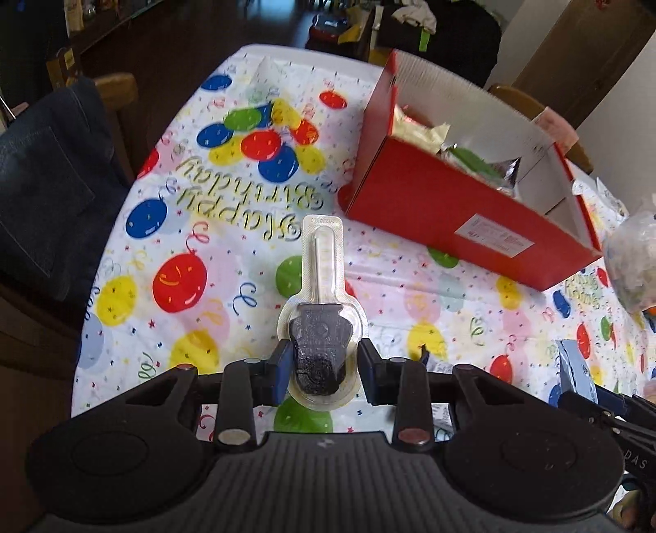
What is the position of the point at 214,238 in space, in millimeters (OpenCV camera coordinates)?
(-95, -30, 252)

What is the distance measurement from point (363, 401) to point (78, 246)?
0.428 metres

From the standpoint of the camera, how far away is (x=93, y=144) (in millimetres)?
317

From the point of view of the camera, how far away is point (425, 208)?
0.255 meters

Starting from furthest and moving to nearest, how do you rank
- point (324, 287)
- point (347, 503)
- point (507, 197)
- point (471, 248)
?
point (471, 248) > point (507, 197) > point (324, 287) > point (347, 503)

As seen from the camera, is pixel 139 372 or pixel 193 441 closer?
pixel 193 441

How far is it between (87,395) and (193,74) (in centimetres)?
197.2

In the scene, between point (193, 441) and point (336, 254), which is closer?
point (193, 441)

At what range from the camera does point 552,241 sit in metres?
0.241

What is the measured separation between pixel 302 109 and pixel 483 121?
10.04 inches

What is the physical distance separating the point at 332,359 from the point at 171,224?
0.193 metres

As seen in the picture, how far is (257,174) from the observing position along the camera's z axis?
295 millimetres

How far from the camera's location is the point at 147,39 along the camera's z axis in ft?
5.292

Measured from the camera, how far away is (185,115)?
0.310 m

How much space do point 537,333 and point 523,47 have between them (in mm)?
2241

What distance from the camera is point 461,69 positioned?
59.09 inches

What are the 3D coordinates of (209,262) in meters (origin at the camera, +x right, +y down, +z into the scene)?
(-0.095, -0.009, 0.242)

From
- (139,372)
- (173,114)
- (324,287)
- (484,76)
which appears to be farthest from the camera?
(484,76)

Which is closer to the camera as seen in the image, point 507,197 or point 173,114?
point 507,197

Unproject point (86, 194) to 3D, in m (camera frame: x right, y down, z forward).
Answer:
(-0.348, -0.115, 0.338)

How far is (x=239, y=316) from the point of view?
230mm

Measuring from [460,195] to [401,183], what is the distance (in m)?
0.051

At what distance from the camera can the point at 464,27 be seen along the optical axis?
4.126ft
